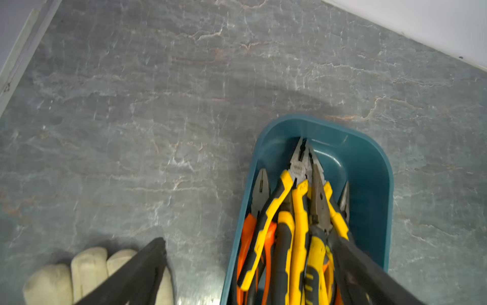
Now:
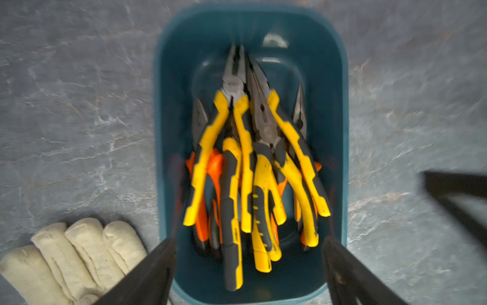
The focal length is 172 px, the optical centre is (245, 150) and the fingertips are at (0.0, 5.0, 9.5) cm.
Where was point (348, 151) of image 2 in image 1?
[387, 251]
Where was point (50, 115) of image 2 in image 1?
[132, 145]
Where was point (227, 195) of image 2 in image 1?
[283, 268]
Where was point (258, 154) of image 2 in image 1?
[314, 236]
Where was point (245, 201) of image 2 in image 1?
[297, 278]
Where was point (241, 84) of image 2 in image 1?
[304, 170]
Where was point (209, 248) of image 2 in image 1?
out of view
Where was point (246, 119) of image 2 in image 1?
[305, 200]
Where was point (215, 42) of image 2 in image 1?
[290, 132]
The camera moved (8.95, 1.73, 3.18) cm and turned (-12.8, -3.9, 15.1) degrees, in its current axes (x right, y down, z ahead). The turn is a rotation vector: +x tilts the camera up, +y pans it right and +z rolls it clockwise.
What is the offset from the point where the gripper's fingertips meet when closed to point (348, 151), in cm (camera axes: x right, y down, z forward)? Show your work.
Same point in image 1: (387, 251)
Lens distortion: small
Without the rotation = (387, 251) rotated by (12.8, 3.9, -15.1) degrees = (412, 170)
Shift in x = 412 - 348 = 64 px
Pixels from centre = 412 - 245 = 167 px
Depth = (focal length × move right - pixels from centre × move ahead) / shift = (172 × 8.95 - 167 × 3.18) / 64 = (1539.4 - 531.06) / 64 = 1008.34 / 64 = 15.8 cm
Right of the camera = (x - centre x) × depth / focal length = (348 - 245) × 15.8 / 172 = 9.5 cm
Down from the camera = (y - centre y) × depth / focal length = (151 - 150) × 15.8 / 172 = 0.1 cm
From the fingertips = (right, down, depth) - fingertips = (9.5, 0.1, 15.8) - (0.0, 5.0, 9.5) = (9.5, -4.9, 6.3) cm
Between the fingers? no
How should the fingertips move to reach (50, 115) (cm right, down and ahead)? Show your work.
Same point in image 1: (132, 145)
Lens distortion: small
Without the rotation = (132, 145) rotated by (12.8, 3.9, -15.1) degrees = (144, 135)
Shift in x = 144 - 50 = 94 px
Pixels from centre = 144 - 245 = -101 px
Depth = (focal length × move right - pixels from centre × move ahead) / shift = (172 × 8.95 - (-101) × 3.18) / 94 = (1539.4 - (-321.18)) / 94 = 1860.58 / 94 = 19.8 cm
Right of the camera ≈ -22.7 cm
Down from the camera ≈ -3.7 cm
From the fingertips = (right, down, depth) - fingertips = (-22.7, -3.7, 19.8) - (0.0, 5.0, 9.5) = (-22.7, -8.7, 10.3) cm
Between the fingers? no
